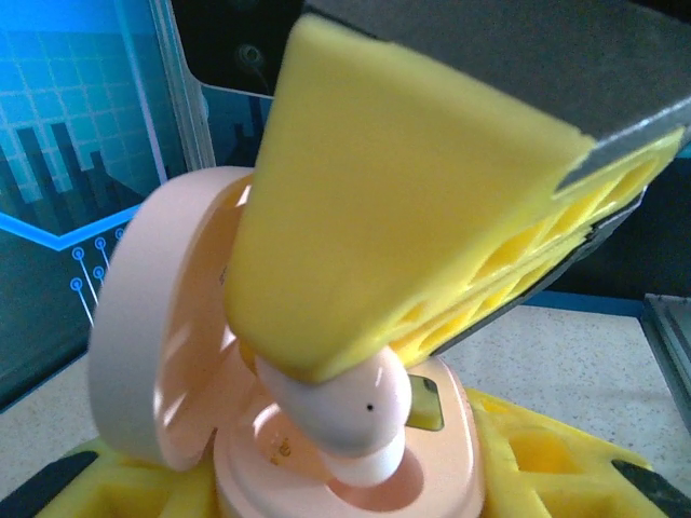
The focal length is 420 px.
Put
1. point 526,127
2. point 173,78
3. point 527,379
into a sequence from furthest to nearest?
point 173,78 > point 527,379 > point 526,127

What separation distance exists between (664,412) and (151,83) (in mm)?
802

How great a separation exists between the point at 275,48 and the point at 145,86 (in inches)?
25.56

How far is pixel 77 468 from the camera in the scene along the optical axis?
5.6 centimetres

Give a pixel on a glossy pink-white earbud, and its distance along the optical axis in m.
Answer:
(346, 416), 0.046 m

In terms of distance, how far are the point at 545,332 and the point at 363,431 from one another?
0.557 metres

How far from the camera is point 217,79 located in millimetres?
126

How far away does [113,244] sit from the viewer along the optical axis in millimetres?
633

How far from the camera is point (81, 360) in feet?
1.838

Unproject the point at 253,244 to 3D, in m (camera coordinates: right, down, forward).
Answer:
(-0.010, -0.002, 0.046)

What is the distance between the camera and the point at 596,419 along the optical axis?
40.6 centimetres

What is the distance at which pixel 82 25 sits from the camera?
55.8 centimetres

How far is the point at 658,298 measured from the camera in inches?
22.80

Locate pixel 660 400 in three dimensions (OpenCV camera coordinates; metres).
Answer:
(0.318, 0.144, 0.420)

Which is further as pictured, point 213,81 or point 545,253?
point 213,81

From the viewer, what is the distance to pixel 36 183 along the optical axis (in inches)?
20.63

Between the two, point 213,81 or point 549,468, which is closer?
point 549,468

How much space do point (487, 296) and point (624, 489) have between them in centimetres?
2.9
